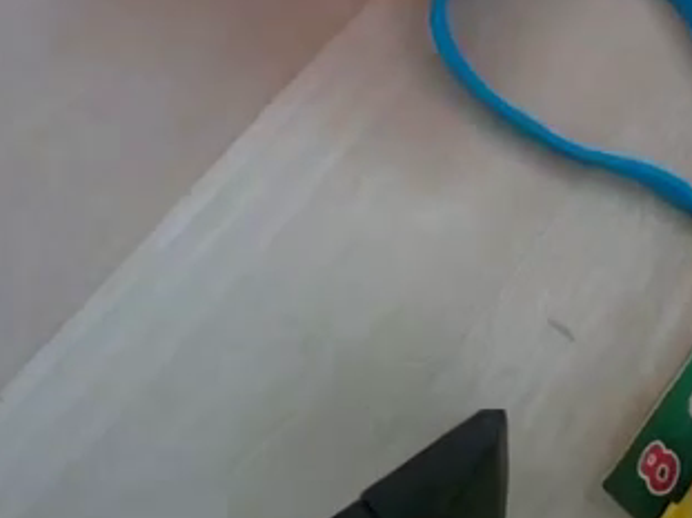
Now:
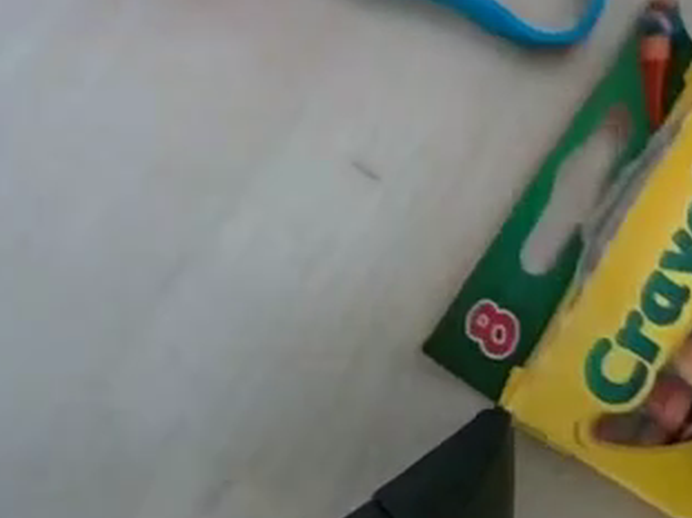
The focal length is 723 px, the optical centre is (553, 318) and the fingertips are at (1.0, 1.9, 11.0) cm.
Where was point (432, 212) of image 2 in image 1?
[617, 364]
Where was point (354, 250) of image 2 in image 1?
[550, 397]
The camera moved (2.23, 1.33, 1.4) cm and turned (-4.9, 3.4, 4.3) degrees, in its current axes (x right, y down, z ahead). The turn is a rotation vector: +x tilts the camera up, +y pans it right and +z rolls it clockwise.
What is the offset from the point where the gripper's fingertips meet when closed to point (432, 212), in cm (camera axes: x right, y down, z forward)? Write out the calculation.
In image 1: (617, 364)
Lens distortion: small
With the camera's turn undone = (617, 364) rotated by (4.9, -3.4, -4.3) degrees = (575, 299)
Parallax in x = 575 - 432 = 143 px
Pixels from centre = 575 - 553 = 22 px
Depth = (focal length × move right - pixels from centre × move ahead) / parallax = (723 × 2.23 - 22 × 1.4) / 143 = (1612.29 - 30.8) / 143 = 1581.49 / 143 = 11.1 cm
Right of the camera = (x - centre x) × depth / focal length = (432 - 553) × 11.1 / 723 = -1.9 cm
Down from the camera = (y - centre y) × depth / focal length = (212 - 318) × 11.1 / 723 = -1.6 cm
From the fingertips = (right, down, depth) - fingertips = (-1.9, -1.6, 11.1) - (1.0, 1.9, 11.0) = (-2.9, -3.5, 0.1) cm
Between the fingers? no
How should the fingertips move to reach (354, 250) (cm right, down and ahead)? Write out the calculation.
In image 1: (550, 397)
Lens distortion: small
With the camera's turn undone = (550, 397) rotated by (4.9, -3.4, -4.3) degrees = (511, 337)
Parallax in x = 511 - 354 = 157 px
Pixels from centre = 511 - 553 = -42 px
Depth = (focal length × move right - pixels from centre × move ahead) / parallax = (723 × 2.23 - (-42) × 1.4) / 157 = (1612.29 - (-58.8)) / 157 = 1671.09 / 157 = 10.6 cm
Right of the camera = (x - centre x) × depth / focal length = (354 - 553) × 10.6 / 723 = -2.9 cm
Down from the camera = (y - centre y) × depth / focal length = (250 - 318) × 10.6 / 723 = -1.0 cm
From the fingertips = (right, down, depth) - fingertips = (-2.9, -1.0, 10.6) - (1.0, 1.9, 11.0) = (-3.9, -2.9, -0.4) cm
Between the fingers? no
